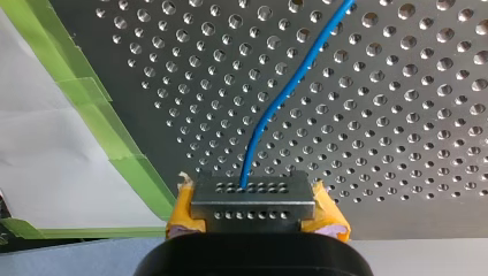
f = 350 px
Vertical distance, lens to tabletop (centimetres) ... 21.0
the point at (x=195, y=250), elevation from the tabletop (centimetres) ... 17.3
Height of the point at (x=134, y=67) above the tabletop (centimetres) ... 0.0
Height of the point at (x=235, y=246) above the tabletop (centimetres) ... 16.9
